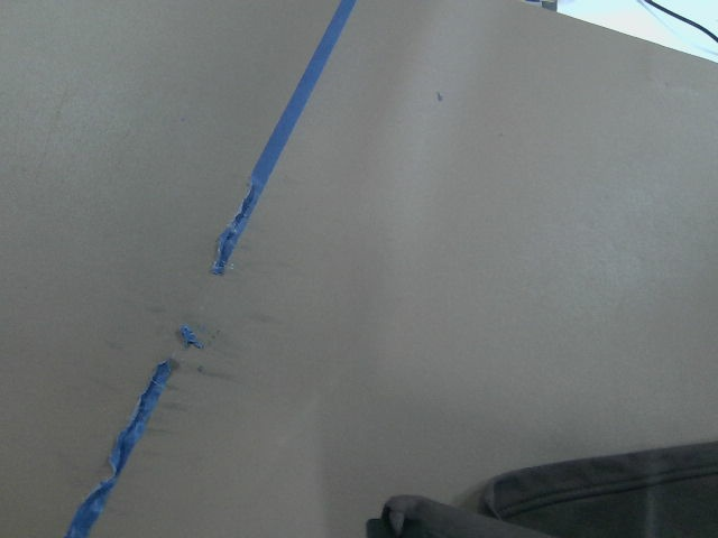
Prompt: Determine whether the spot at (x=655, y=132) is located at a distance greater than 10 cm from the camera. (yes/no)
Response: yes

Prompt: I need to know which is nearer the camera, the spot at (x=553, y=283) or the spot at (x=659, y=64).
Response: the spot at (x=553, y=283)

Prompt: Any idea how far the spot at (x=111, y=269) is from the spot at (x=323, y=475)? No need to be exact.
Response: 15 cm

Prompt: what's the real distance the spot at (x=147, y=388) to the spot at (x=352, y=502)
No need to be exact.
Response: 11 cm

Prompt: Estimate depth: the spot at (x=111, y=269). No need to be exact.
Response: 27 cm

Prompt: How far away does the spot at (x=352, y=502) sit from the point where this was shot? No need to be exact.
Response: 23 cm

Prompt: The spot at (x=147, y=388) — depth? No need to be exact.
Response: 24 cm

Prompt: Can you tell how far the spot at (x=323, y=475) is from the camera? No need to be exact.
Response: 24 cm

